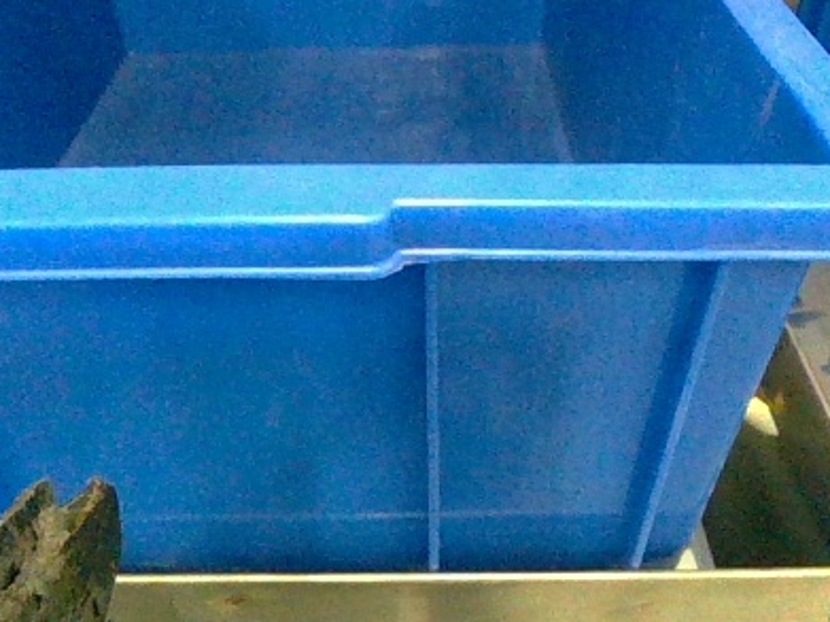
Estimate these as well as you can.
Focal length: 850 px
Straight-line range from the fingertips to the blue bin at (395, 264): 85 millimeters.
